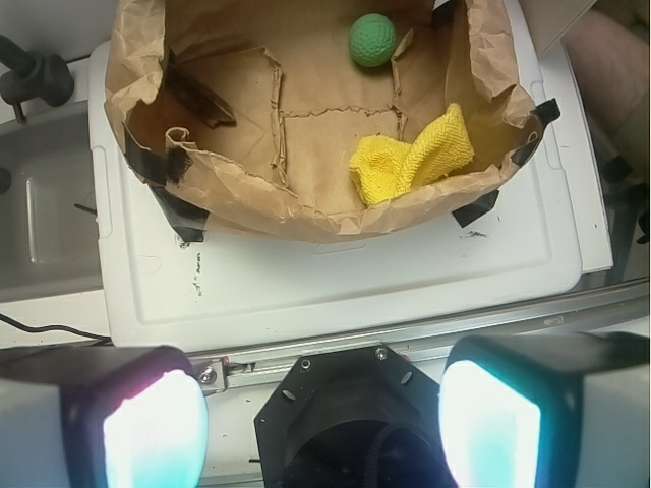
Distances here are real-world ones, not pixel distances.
The Euclidean distance from the spot at [471, 166] to the spot at [69, 236] measures 38.1 cm.
Between the spot at [379, 99] and the spot at [69, 236], the object deeper in the scene is the spot at [69, 236].
Between the spot at [131, 315] and the spot at [210, 205], the one lying at greater depth is the spot at [131, 315].
